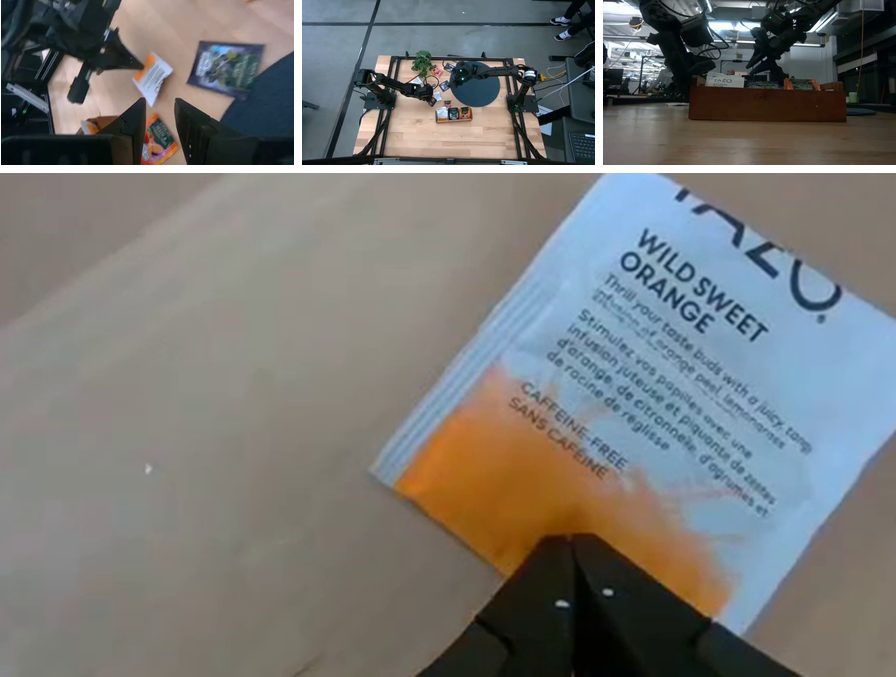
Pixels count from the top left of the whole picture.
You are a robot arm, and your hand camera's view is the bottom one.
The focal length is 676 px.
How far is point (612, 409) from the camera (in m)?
0.109
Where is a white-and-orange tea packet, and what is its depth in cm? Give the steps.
Location: (665, 378)
Edges: (507, 296), (814, 531)
Apparent size = √((814 − 507)² + (531 − 296)²) = 387 px
True size ≈ 6.4 cm
Distance = focal length × true size / apparent size = 676 × 6.4 / 387 = 11.2 cm
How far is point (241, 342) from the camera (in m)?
0.104
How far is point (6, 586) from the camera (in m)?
0.095
